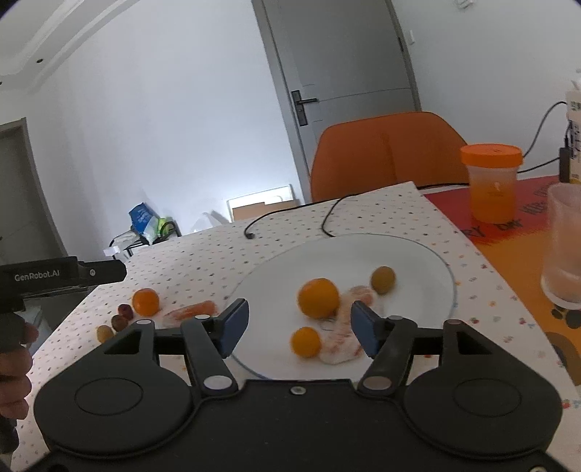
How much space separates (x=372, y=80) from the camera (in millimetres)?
1418

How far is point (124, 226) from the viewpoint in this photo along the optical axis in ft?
6.464

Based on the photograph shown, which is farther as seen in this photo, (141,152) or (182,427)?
(141,152)

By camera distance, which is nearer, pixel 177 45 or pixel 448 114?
pixel 448 114

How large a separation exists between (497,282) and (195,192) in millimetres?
1901

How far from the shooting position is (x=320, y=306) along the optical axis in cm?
23.4

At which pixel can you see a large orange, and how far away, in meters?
(319, 297), 0.235 meters

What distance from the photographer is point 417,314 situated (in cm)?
20.6

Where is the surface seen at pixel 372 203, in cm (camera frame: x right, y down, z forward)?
(13.5, -7.1, 49.1)

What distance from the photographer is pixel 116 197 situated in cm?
186.3

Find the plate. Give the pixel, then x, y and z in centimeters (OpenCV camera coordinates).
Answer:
(409,261), at (11.0, 2.0, 25.7)

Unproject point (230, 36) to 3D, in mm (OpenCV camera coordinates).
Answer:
(-444, -1321, 1345)

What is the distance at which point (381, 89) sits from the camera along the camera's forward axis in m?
1.437

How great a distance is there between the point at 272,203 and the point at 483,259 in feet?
5.264

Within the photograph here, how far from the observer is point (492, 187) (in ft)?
0.994

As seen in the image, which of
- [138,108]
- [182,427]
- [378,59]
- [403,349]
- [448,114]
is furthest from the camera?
[138,108]

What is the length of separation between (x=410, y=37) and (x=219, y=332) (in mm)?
1775

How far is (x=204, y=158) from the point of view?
171.7 cm

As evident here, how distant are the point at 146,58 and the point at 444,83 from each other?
192.6 cm
